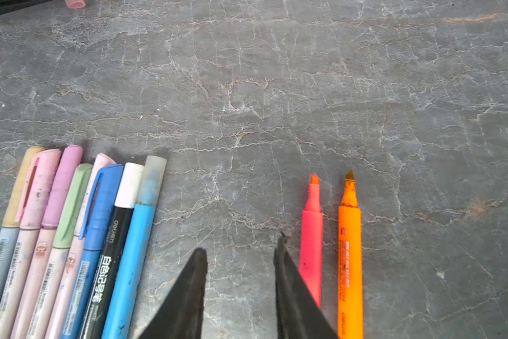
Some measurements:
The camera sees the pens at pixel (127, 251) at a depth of 15.9 centimetres.
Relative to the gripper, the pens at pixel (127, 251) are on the left.
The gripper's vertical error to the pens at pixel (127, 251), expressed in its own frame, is 5.2 centimetres down.
